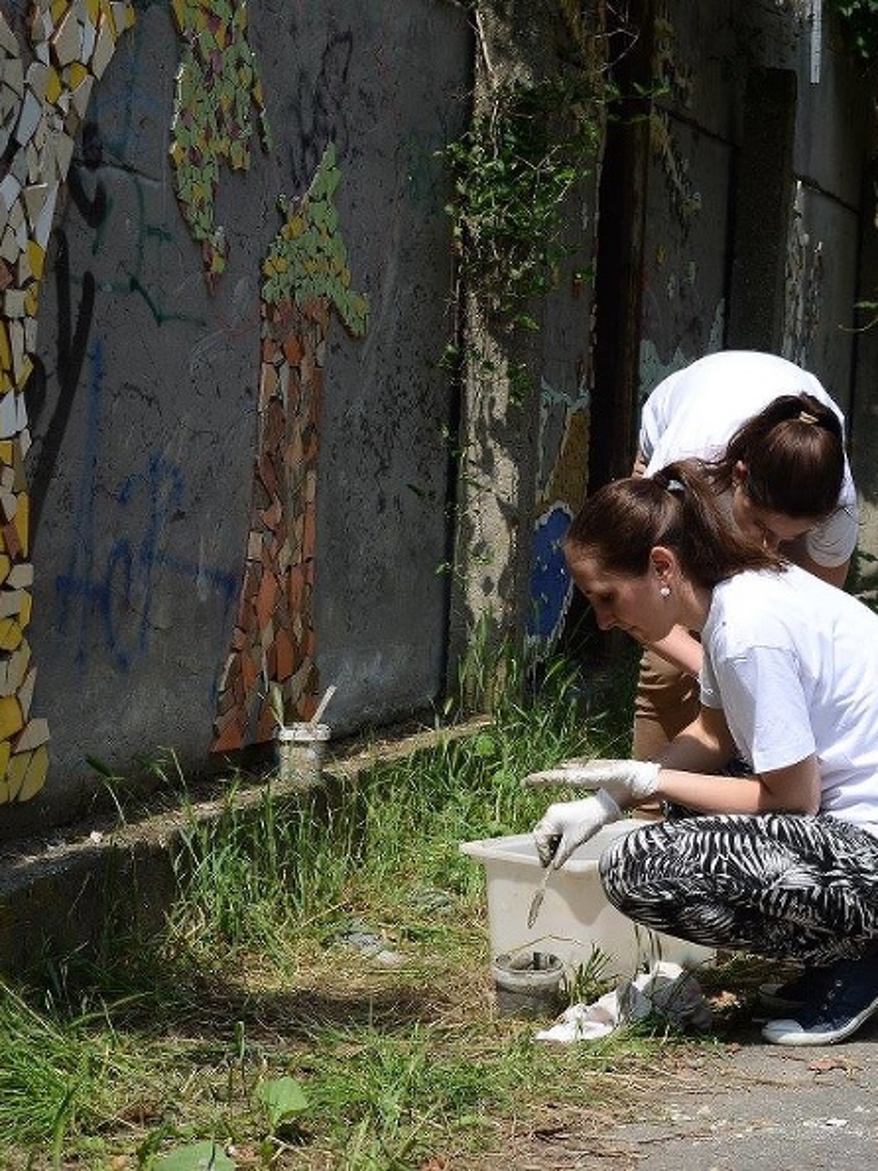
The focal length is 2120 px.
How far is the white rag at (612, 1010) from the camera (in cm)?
446.9
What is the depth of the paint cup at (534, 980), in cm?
450.0
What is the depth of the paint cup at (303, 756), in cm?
556.2
